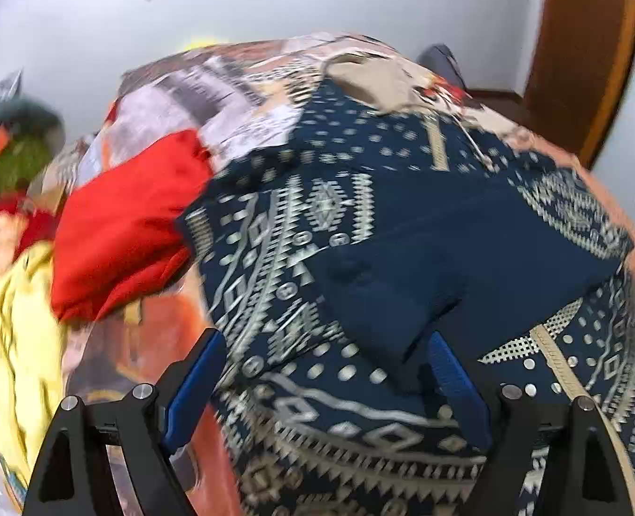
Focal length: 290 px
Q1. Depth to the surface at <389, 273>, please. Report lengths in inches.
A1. 8.0 in

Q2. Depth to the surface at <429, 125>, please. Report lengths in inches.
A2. 10.5 in

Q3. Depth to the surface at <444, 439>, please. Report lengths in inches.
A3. 4.5 in

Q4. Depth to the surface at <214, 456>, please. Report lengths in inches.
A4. 6.6 in

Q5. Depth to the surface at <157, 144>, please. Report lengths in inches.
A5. 12.6 in

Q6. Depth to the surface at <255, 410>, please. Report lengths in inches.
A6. 6.3 in

